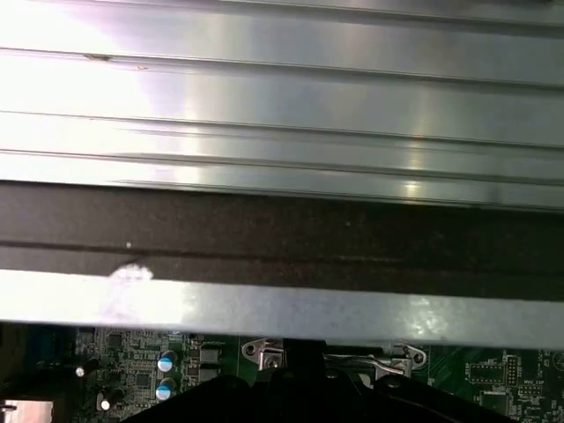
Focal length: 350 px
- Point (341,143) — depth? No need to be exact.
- ~226 millimetres
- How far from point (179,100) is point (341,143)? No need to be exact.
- ~108 millimetres
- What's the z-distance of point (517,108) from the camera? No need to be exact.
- ~224 millimetres
